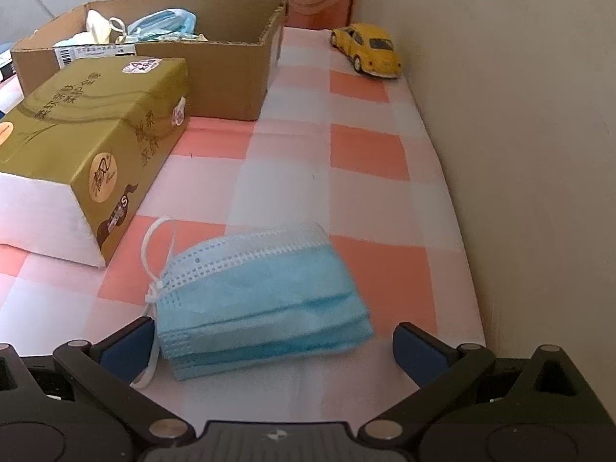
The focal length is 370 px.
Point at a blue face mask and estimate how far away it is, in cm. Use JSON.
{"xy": [236, 301], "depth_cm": 12.9}
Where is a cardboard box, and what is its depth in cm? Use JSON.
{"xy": [231, 67], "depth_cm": 22.9}
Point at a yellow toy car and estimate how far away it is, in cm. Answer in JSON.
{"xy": [367, 45], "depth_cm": 32.7}
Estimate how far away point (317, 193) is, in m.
0.216
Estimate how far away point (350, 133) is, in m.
0.261
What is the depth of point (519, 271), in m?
0.150
